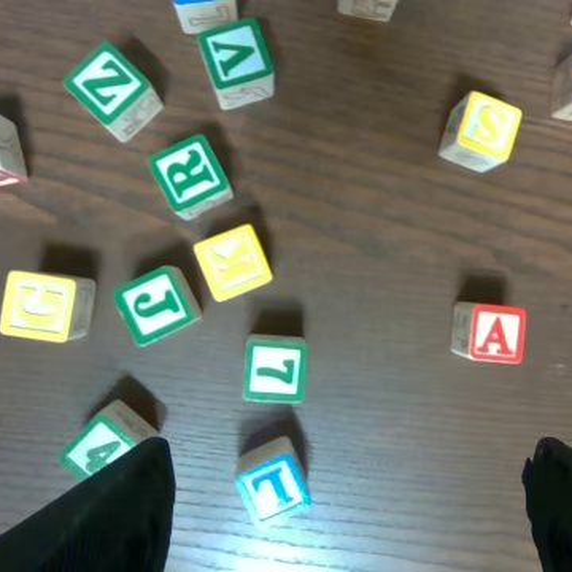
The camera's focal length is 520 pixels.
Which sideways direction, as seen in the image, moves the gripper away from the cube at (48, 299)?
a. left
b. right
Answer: b
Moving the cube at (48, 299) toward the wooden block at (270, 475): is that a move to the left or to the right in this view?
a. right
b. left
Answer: a
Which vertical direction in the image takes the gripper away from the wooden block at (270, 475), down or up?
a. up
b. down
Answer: a
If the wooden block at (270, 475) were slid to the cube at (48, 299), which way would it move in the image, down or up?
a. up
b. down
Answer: a
